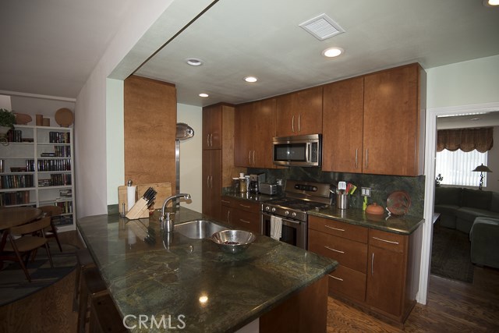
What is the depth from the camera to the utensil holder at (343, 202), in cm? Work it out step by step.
Edge pixels: (343, 192), (343, 209)
Actual span parallel to the image plane ≈ 20.0 cm
Span in pixels = 209 - 192 = 17 px
Focal length ≈ 240 px
Distance from the camera = focal length · actual span / span in pixels = 240 · 20.0 / 17 = 282.4 cm
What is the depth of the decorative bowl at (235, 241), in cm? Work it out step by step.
Edge pixels: (210, 238), (255, 238)
Actual span parallel to the image plane ≈ 30.6 cm
Span in pixels = 255 - 210 = 45 px
Distance from the camera = focal length · actual span / span in pixels = 240 · 30.6 / 45 = 163.2 cm
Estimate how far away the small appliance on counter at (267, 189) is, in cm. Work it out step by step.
Edge pixels: (258, 188), (277, 189)
Actual span parallel to the image plane ≈ 29.6 cm
Span in pixels = √((277 - 258)² + (189 - 188)²) = 19 px
Distance from the camera = focal length · actual span / span in pixels = 240 · 29.6 / 19 = 373.9 cm
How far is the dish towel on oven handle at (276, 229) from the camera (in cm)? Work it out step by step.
Edge pixels: (276, 216), (276, 240)
Actual span parallel to the image plane ≈ 29.9 cm
Span in pixels = 240 - 216 = 24 px
Distance from the camera = focal length · actual span / span in pixels = 240 · 29.9 / 24 = 299.0 cm
